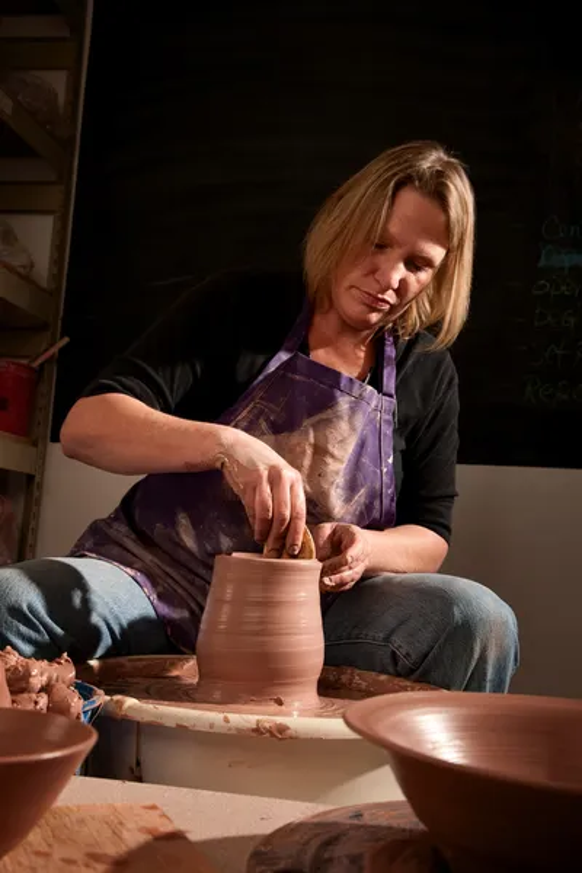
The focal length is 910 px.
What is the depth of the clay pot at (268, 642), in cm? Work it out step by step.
Edges: (258, 555), (258, 706)
True size ~ 20.4 cm
Apparent size = 706 - 555 = 151 px
Depth = focal length * true size / apparent size = 910 * 20.4 / 151 = 122.9 cm
